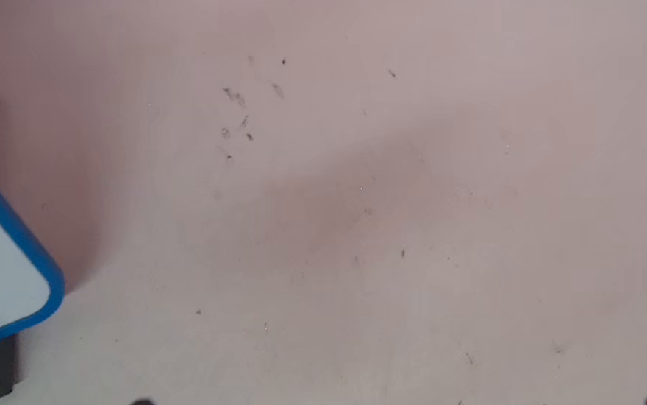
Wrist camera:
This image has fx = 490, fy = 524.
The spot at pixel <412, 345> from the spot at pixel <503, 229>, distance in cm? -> approx 7.8 cm
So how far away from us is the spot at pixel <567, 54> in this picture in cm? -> Depth: 30.9 cm.
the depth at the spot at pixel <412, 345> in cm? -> 25.5 cm from the camera.
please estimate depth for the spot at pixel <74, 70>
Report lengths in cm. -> 34.3 cm, roughly.
